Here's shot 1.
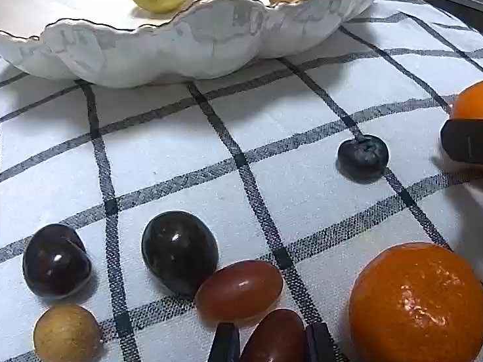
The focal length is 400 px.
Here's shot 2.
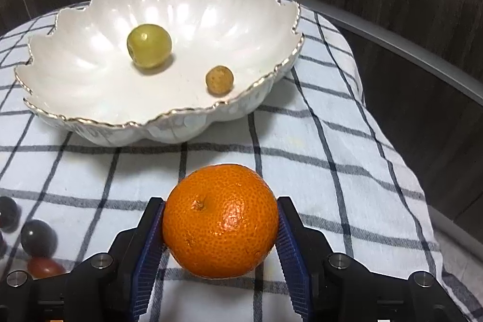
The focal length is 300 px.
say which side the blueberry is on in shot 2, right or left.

left

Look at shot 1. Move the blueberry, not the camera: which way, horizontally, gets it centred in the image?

left

